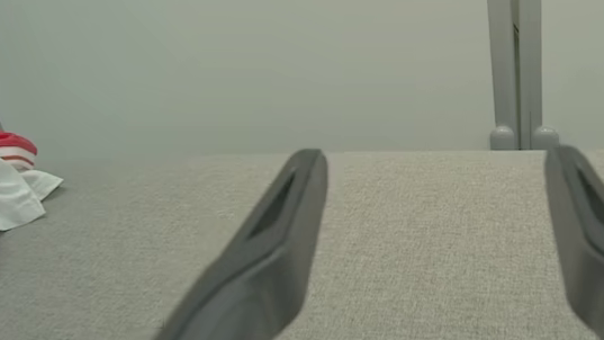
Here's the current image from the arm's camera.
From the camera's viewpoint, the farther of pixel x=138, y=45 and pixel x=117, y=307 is pixel x=138, y=45.
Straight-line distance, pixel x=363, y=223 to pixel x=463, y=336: 13.5 cm.
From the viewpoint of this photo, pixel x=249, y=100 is 96.7 cm away.
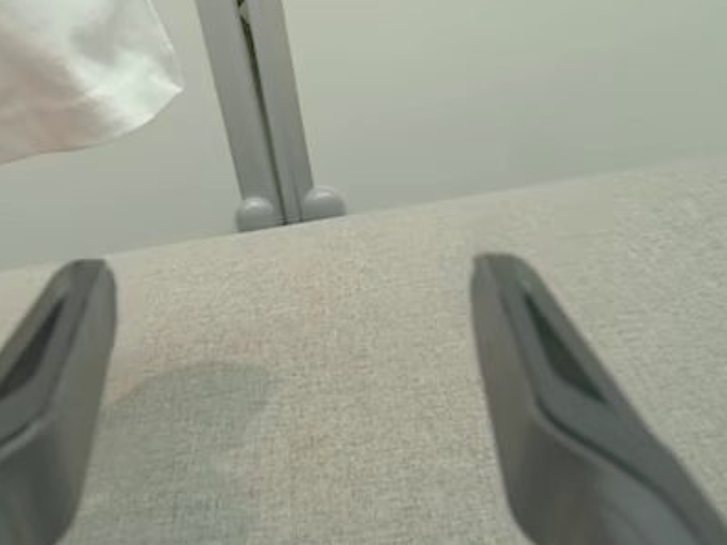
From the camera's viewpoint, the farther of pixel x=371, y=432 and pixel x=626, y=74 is pixel x=626, y=74.
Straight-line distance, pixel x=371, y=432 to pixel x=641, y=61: 59.3 cm.
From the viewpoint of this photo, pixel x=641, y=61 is 82.1 cm away.
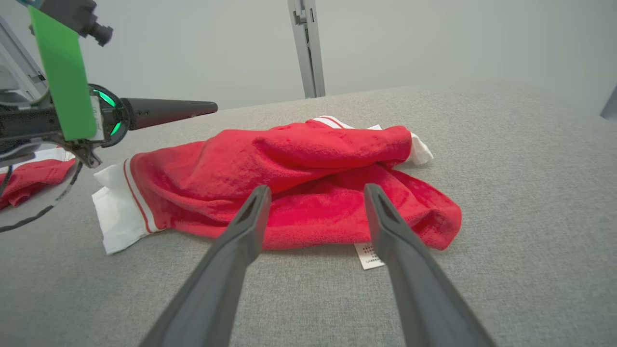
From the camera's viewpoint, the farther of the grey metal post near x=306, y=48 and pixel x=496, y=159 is the grey metal post near x=306, y=48.
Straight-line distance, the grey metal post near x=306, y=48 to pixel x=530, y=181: 69.6 cm.
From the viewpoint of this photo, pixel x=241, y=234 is 8.1 cm away.
